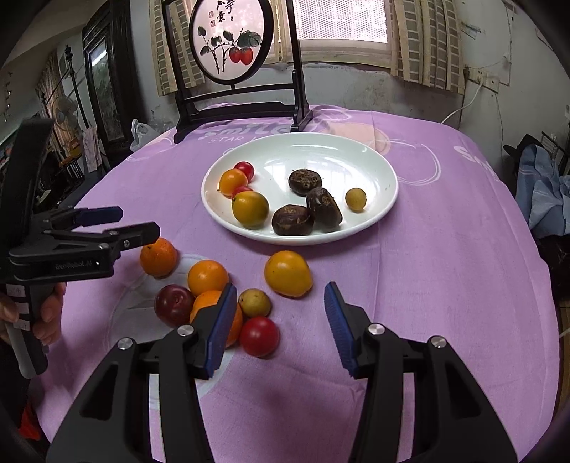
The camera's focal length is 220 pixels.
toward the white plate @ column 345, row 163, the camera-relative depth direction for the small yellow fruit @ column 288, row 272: farther
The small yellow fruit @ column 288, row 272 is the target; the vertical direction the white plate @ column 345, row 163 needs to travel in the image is down.
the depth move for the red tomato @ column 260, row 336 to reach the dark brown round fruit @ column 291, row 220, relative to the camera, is farther
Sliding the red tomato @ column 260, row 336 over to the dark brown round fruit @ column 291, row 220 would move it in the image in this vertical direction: up.
